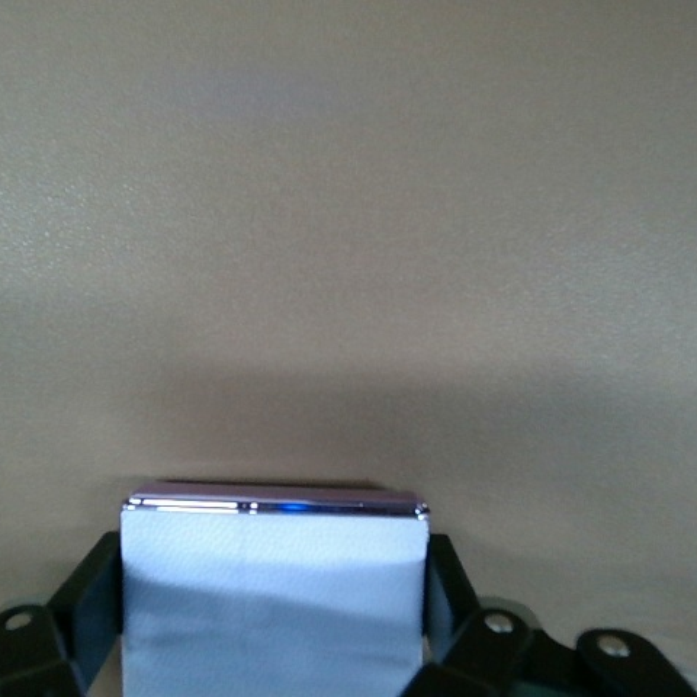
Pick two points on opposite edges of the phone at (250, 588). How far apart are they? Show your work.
Real size ~ 7.2 cm
Opposite edges: (124, 588), (423, 588)
Size in pixels = 423 - 124 = 299 px
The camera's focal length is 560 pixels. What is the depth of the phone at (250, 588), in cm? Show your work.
Depth = focal length * real size / size in pixels = 560 * 7.2 / 299 = 13.5 cm
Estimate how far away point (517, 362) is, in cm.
15.4
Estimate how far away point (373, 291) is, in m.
0.150
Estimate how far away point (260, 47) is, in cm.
14.5
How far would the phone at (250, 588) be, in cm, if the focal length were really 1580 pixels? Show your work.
Depth = focal length * real size / size in pixels = 1580 * 7.2 / 299 = 38.0 cm
